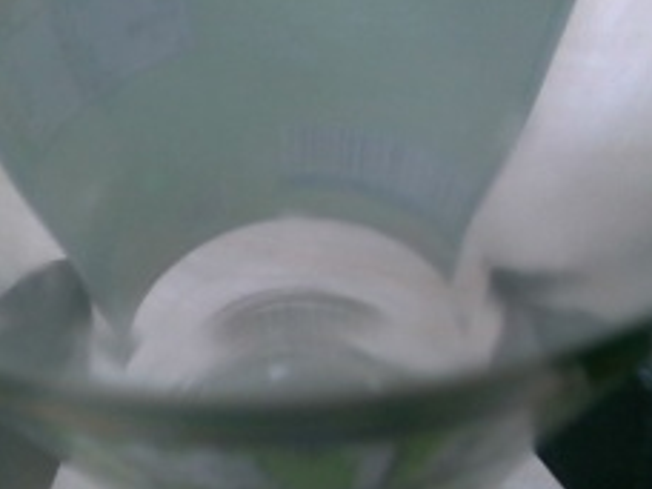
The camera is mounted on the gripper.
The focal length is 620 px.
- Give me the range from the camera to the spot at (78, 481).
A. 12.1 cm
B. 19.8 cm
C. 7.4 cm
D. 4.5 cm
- A
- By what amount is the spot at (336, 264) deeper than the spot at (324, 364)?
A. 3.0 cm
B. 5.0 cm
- A
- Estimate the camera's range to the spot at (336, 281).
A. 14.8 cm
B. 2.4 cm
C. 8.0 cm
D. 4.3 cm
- A
